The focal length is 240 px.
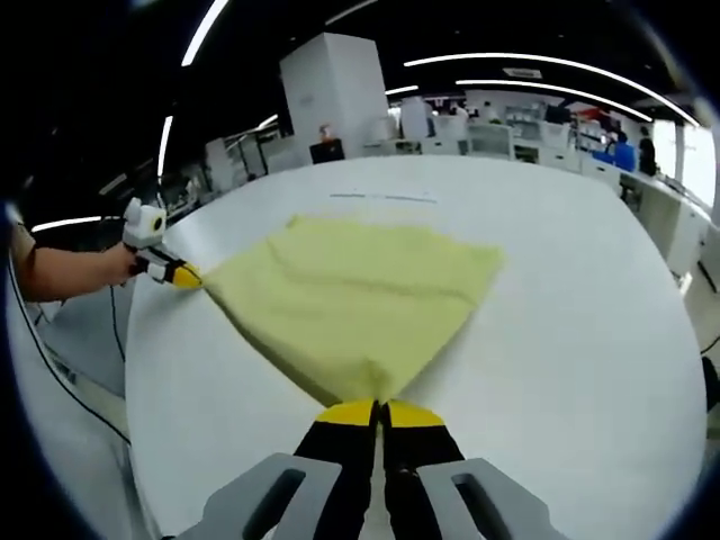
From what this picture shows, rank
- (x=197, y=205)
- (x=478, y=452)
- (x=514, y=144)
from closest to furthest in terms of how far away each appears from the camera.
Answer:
(x=478, y=452)
(x=514, y=144)
(x=197, y=205)

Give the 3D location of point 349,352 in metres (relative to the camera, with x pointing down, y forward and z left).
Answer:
(0.043, 0.153, 0.015)

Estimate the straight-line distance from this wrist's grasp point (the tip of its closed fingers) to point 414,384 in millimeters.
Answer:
20

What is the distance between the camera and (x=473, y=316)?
0.18m

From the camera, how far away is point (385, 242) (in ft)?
0.94

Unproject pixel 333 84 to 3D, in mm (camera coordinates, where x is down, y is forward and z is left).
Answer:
(-2439, 2087, 456)

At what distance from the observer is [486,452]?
0.309 ft

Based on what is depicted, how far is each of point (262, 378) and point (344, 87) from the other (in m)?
3.23

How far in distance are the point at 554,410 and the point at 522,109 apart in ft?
21.56

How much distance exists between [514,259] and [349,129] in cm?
293.9

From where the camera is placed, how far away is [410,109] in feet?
6.29

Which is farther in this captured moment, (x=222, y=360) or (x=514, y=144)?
(x=514, y=144)

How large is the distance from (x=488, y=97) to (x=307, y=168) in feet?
18.88

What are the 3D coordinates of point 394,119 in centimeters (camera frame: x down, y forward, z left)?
(-188.5, 220.6, -25.8)

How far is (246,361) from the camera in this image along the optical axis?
0.18 m

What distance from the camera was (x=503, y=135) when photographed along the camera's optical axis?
4.882 ft

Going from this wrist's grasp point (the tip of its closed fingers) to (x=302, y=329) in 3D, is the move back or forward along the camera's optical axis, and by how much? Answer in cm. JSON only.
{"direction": "forward", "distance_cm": 5.4}

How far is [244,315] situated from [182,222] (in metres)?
1.41

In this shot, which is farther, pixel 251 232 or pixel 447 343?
pixel 251 232

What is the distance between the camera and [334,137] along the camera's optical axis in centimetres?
254.1

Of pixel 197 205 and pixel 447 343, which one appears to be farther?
pixel 197 205

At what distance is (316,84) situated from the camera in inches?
86.39

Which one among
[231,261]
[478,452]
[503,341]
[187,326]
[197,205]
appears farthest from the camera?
[197,205]

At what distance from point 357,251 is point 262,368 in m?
0.17

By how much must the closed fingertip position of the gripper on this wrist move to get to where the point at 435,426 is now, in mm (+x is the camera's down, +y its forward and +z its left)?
(-1, -49, -14)

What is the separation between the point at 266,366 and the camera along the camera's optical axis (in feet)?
0.56

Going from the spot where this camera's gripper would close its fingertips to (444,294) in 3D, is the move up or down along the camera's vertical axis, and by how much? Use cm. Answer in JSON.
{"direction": "up", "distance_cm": 4.9}
